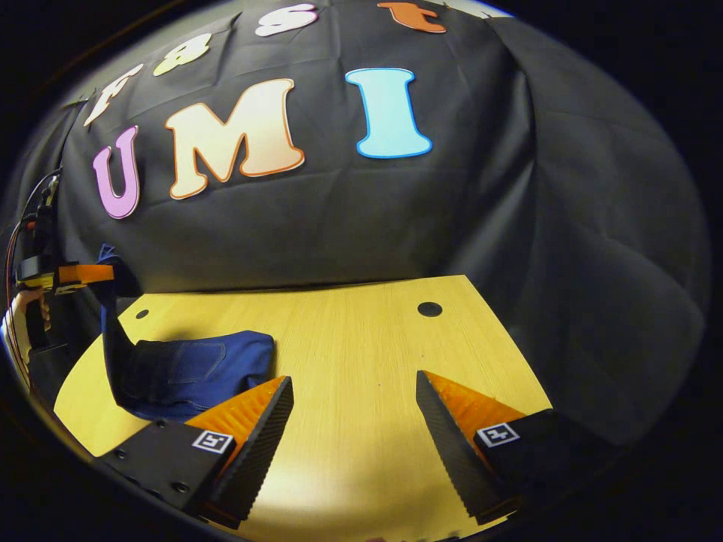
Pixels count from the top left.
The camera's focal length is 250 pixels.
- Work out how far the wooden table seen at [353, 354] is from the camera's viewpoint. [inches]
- The camera sees the wooden table seen at [353, 354] at a depth of 17.9 inches.
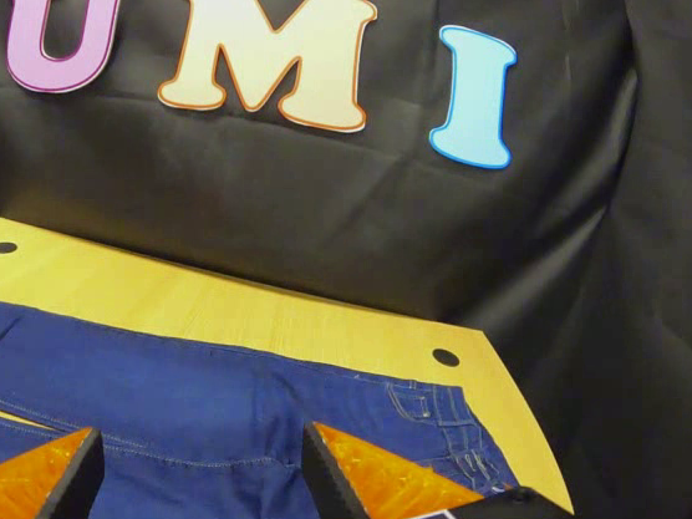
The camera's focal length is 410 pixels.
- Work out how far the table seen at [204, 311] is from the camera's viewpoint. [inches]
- The camera sees the table seen at [204, 311] at a depth of 22.9 inches.
